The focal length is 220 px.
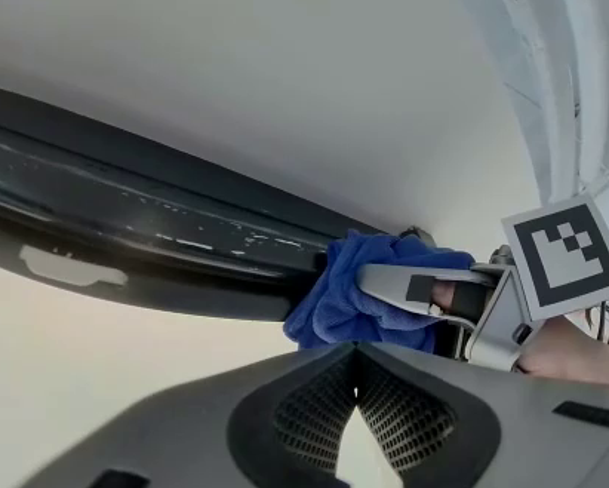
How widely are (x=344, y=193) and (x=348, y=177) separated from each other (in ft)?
0.101

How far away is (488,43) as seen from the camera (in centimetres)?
12.6

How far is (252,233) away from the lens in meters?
0.196

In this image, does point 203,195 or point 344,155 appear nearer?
point 203,195

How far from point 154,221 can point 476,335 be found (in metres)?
0.226

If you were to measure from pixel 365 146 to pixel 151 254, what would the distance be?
9.48 inches

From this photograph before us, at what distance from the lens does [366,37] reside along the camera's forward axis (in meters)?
0.147

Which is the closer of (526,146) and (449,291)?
(449,291)

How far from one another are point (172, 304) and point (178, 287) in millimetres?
13

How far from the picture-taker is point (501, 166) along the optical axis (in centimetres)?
26.7

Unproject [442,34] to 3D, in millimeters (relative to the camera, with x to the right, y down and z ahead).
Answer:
(117, -197, 132)

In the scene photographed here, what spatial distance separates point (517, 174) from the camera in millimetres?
280

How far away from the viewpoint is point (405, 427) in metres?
0.066

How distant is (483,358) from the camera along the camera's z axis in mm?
92

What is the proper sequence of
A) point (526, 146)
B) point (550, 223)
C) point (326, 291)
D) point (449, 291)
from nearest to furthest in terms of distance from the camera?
point (550, 223) → point (449, 291) → point (326, 291) → point (526, 146)

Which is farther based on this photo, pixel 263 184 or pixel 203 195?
pixel 263 184

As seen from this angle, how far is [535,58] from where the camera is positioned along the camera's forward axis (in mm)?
205

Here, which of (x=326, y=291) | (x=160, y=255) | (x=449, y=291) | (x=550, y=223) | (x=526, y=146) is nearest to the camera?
(x=550, y=223)

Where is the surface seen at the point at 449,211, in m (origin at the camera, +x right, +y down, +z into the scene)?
(0.276, -0.062, 0.366)

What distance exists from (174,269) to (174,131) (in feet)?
0.513

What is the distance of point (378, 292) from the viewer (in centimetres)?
15.6

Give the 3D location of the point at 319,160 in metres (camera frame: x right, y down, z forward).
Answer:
(0.016, -0.102, 0.264)

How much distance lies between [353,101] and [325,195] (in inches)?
5.41
